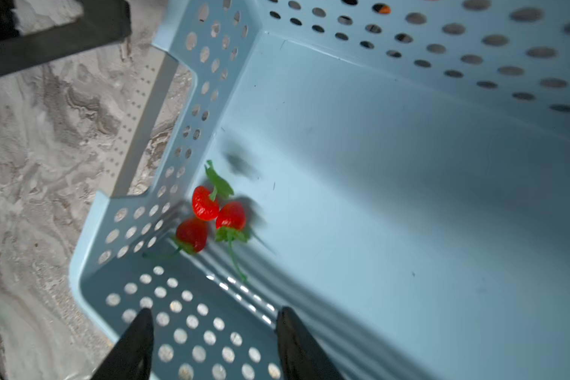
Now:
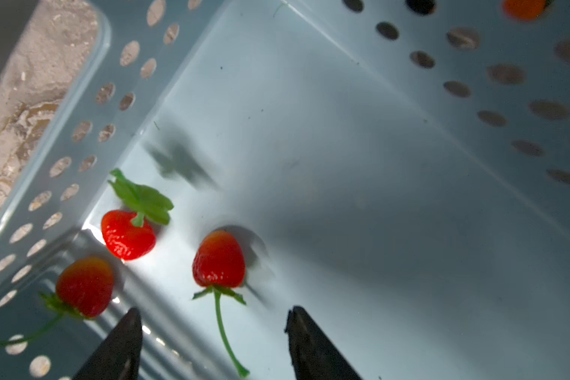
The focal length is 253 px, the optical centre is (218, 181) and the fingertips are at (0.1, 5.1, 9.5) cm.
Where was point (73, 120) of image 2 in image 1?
[183, 125]
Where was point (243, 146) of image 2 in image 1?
[275, 131]
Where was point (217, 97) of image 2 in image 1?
[255, 104]
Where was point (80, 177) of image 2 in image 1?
[186, 162]
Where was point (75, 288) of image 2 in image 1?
[187, 231]
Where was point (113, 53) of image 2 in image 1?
[198, 89]
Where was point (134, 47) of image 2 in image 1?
[207, 84]
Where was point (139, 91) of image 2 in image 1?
[211, 109]
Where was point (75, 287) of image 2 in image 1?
[187, 231]
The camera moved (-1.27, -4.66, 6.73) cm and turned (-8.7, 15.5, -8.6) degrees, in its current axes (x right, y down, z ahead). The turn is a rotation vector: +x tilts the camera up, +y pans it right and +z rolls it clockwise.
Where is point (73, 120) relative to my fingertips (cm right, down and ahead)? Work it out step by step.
In image 1: (183, 125)
Lens distortion: small
Without the rotation = (183, 125) rotated by (8.7, -15.5, 8.6) degrees = (118, 66)
Parallax in y = 66 - 120 = -54 px
Pixels from centre = 66 - 181 = -115 px
Depth = (focal length * move down - pixels from centre * move ahead) / parallax = (253 * (-4.66) - (-115) * 6.73) / (-54) = (-1178.98 - (-773.95)) / (-54) = -405.03 / (-54) = 7.5 cm
Right of the camera = (x - centre x) * depth / focal length = (73 - 218) * 7.5 / 253 = -4.3 cm
Down from the camera = (y - centre y) * depth / focal length = (120 - 181) * 7.5 / 253 = -1.8 cm
Offset = (right, down, depth) - fingertips = (-4.3, -1.8, 7.5) - (0.1, 5.1, 9.5) = (-4.4, -6.9, -2.0) cm
Would the fingertips close on that exact spot? no
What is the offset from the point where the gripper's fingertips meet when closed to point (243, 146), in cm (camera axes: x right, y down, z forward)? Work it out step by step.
In image 1: (275, 131)
Lens distortion: small
Without the rotation = (275, 131) rotated by (8.7, -15.5, 8.6) degrees = (216, 96)
Parallax in y = 96 - 146 = -50 px
Pixels from centre = 96 - 181 = -85 px
Depth = (focal length * move down - pixels from centre * move ahead) / parallax = (253 * (-4.66) - (-85) * 6.73) / (-50) = (-1178.98 - (-572.05)) / (-50) = -606.93 / (-50) = 12.1 cm
Right of the camera = (x - centre x) * depth / focal length = (243 - 218) * 12.1 / 253 = 1.2 cm
Down from the camera = (y - centre y) * depth / focal length = (146 - 181) * 12.1 / 253 = -1.7 cm
Offset = (right, down, depth) - fingertips = (1.2, -1.7, 12.1) - (0.1, 5.1, 9.5) = (1.1, -6.8, 2.6) cm
Would the fingertips close on that exact spot? no
